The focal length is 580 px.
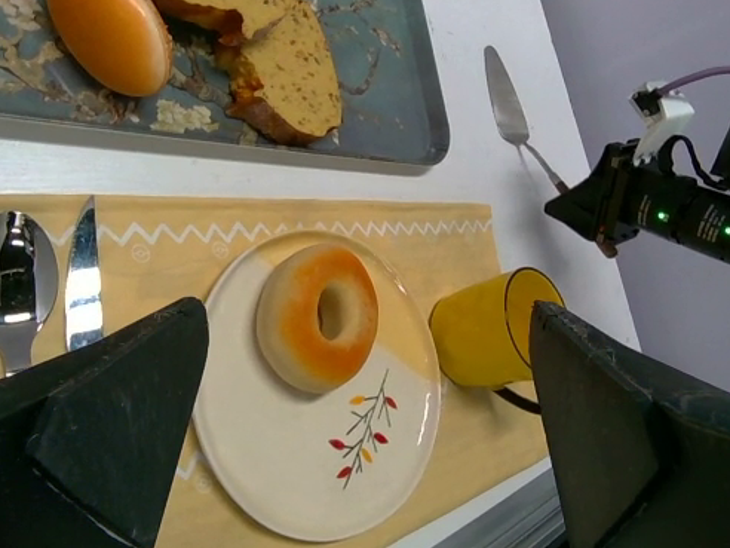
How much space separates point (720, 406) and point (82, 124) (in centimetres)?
34.3

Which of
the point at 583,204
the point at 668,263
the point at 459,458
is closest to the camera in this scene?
the point at 459,458

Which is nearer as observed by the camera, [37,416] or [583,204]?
[37,416]

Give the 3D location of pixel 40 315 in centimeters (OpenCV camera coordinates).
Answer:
(-16.1, 2.0, 29.5)

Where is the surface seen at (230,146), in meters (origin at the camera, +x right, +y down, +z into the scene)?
(-0.093, -0.089, 0.403)

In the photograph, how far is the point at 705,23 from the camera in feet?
2.31

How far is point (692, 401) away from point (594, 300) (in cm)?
65.9

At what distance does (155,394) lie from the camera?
12.0cm

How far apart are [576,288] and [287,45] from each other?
0.44 meters

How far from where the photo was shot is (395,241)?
488mm

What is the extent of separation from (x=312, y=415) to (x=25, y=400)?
1.047ft

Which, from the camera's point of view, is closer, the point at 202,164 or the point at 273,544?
the point at 273,544

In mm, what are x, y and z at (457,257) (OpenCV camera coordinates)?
(86, -15, 537)

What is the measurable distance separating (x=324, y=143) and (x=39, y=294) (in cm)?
23.8

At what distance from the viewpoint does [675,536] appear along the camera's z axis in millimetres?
73

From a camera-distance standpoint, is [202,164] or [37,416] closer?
[37,416]

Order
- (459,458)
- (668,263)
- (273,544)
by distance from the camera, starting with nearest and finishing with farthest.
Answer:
(273,544) < (459,458) < (668,263)

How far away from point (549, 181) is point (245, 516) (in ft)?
1.70

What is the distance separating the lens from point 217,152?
0.40 meters

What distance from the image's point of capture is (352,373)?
0.38 meters

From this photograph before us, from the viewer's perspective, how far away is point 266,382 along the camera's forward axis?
0.38 m

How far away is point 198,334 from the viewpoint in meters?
0.15

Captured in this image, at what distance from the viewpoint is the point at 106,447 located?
100 millimetres
